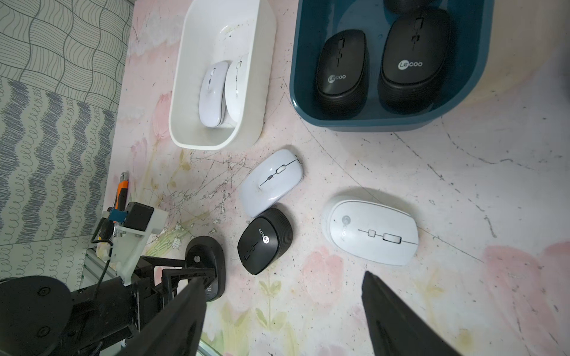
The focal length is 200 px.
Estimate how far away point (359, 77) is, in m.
0.223
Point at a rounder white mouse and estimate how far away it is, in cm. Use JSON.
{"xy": [236, 77], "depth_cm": 31.3}
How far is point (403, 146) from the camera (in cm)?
22.3
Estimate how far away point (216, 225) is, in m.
0.351
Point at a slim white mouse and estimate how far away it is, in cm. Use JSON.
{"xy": [278, 173], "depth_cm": 27.2}
